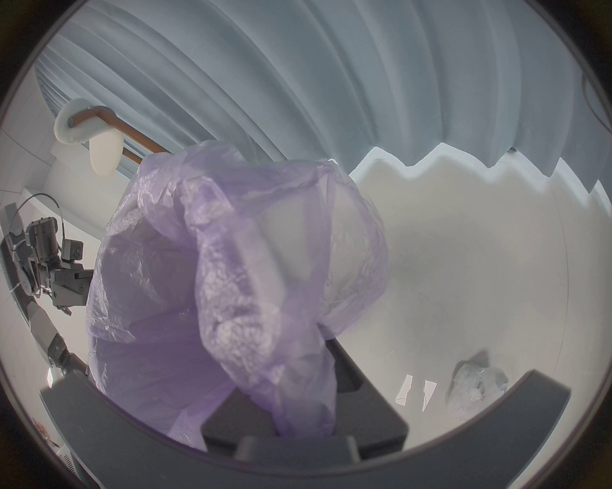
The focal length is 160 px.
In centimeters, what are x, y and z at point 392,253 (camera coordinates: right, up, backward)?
(19.0, -1.7, -33.9)

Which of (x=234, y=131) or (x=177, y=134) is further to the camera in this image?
(x=177, y=134)

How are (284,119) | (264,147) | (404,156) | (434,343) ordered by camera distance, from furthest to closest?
(264,147) → (284,119) → (404,156) → (434,343)

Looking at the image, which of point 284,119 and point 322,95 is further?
point 284,119

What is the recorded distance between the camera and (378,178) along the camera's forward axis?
16.88 inches

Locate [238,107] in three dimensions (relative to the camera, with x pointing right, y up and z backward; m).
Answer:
(-0.196, 0.398, -0.369)

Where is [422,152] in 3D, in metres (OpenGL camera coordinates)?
(0.299, 0.239, -0.332)

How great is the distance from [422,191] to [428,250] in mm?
156

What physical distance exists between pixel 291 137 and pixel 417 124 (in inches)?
14.03

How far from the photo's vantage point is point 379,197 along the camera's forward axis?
40.7cm

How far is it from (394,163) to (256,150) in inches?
20.73

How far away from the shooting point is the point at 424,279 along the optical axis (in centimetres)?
28.1

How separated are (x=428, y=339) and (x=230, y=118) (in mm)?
843

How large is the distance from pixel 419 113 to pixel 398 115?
5.4 cm

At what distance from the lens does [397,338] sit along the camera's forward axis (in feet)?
0.867

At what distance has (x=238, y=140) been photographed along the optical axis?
0.555 m

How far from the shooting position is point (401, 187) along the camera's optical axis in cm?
38.0

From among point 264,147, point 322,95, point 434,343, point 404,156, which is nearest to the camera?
point 434,343

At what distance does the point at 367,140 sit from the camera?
0.429 metres

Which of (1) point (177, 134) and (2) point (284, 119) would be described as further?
(1) point (177, 134)

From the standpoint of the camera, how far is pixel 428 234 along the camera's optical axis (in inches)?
12.03

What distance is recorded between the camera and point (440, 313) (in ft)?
0.784

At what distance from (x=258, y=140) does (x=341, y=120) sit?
0.279 metres
